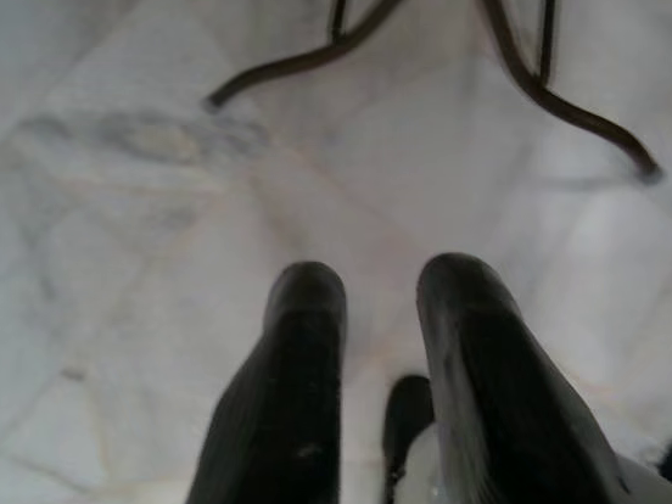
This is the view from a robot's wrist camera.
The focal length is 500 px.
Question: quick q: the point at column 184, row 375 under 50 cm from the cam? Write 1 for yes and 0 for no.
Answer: 0

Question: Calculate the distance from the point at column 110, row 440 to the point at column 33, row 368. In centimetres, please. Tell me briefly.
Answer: 14.7 cm

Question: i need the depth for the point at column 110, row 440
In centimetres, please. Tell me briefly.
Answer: Depth: 65.2 cm.

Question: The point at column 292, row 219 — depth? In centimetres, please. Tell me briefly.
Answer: Somewhere near 67.8 cm.

